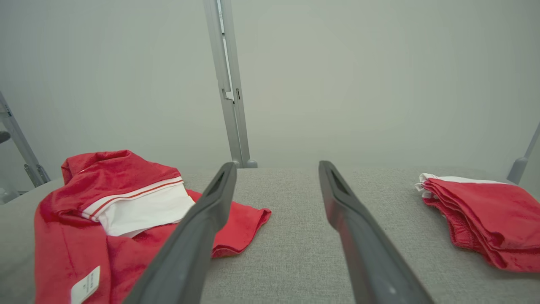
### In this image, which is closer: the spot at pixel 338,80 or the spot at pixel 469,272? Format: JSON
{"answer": "spot at pixel 469,272"}

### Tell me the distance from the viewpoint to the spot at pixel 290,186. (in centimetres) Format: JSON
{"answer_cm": 38.1}

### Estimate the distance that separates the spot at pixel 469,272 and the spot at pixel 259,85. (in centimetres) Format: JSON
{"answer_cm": 62.1}

